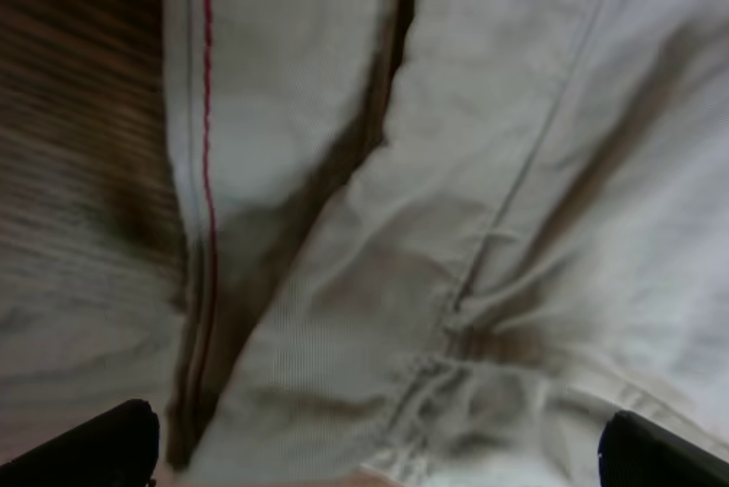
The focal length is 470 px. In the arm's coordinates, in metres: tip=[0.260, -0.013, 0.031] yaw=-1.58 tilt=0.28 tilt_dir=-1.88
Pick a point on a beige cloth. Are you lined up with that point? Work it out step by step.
Beige cloth: pixel (569, 265)
Going straight down, the gripper lands at: (339, 306)
Error right in the picture ≈ 0.075 m
Error up in the picture ≈ 0.001 m
Picture right, in the arm's axes = (cos(yaw), sin(yaw)) = (cos(-1.58), sin(-1.58)) = (-0.009, -1.000)
Picture up, in the arm's axes = (-sin(yaw), cos(yaw)) = (1.000, -0.009)
Move = error right · picture right + error up · picture up = 0.075 · (-0.009, -1.000) + 0.001 · (1.000, -0.009) = (0.000, -0.075) m
Target = tip + move = (0.260, -0.013) + (0.000, -0.075) = (0.260, -0.088) m
Distance to move = √(0.000² + (-0.075)²) = 0.075 m
Lined up (within 0.02 m)? 0.075 ≥ 0.02, so no
